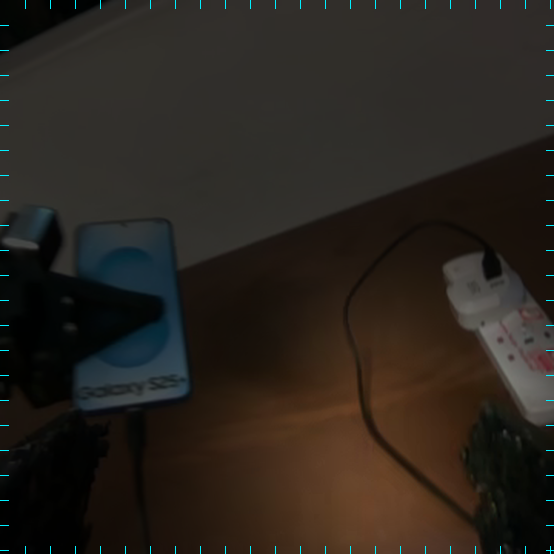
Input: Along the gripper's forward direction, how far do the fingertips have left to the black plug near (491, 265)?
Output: approx. 37.2 cm
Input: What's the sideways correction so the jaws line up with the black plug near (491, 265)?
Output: 21.1 cm to the right
